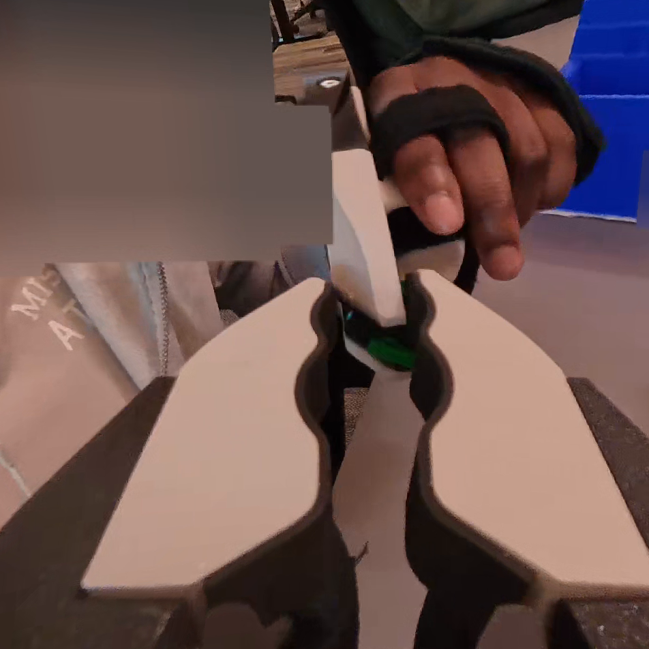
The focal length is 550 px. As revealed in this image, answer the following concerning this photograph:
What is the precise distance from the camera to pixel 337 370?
1.250ft

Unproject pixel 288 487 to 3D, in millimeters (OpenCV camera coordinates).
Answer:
(-4, 22, 75)

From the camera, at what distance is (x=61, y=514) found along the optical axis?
0.074 metres

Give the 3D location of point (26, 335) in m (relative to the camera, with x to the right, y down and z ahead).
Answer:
(-0.130, 0.004, 0.261)

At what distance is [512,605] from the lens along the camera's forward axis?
0.058 meters

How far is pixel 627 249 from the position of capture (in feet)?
1.252

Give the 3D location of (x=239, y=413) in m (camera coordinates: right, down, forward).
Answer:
(-0.012, 0.014, 0.088)

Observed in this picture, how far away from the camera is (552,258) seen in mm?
400

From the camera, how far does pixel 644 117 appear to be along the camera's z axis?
0.336 meters

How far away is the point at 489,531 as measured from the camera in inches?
2.63

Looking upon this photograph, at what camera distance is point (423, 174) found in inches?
6.13

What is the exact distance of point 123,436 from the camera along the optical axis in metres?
0.085
